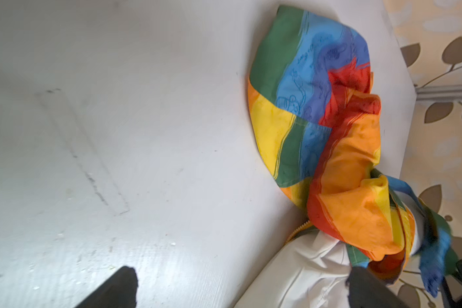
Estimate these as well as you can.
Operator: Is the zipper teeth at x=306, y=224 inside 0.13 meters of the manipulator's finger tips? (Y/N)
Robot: N
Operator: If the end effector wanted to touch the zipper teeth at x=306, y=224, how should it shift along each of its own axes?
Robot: 0.085 meters right; 0.120 meters down; 0.159 meters forward
